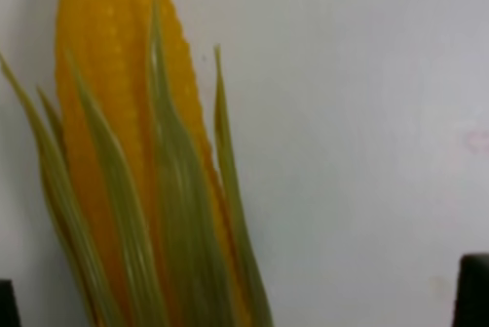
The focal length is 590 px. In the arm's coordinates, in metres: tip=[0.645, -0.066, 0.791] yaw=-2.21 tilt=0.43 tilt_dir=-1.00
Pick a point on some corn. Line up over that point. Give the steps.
Corn: at (145, 201)
Where the gripper would land: (219, 284)
Offset right in the picture ≈ -0.017 m
Offset up in the picture ≈ 0.019 m
Picture right, in the arm's axes = (cos(yaw), sin(yaw)) = (cos(-2.21), sin(-2.21)) = (-0.597, -0.803)
Picture up, in the arm's axes = (-sin(yaw), cos(yaw)) = (0.803, -0.597)
Move = offset right * picture right + offset up * picture up = -0.017 * (-0.597, -0.803) + 0.019 * (0.803, -0.597) = (0.025, 0.002) m
Target = tip + move = (0.645, -0.066) + (0.025, 0.002) = (0.670, -0.064) m
Length of the move = sqrt(0.025^2 + 0.002^2) = 0.025 m
Lined up before the move (within 0.02 m)? 0.025 >= 0.02, so no
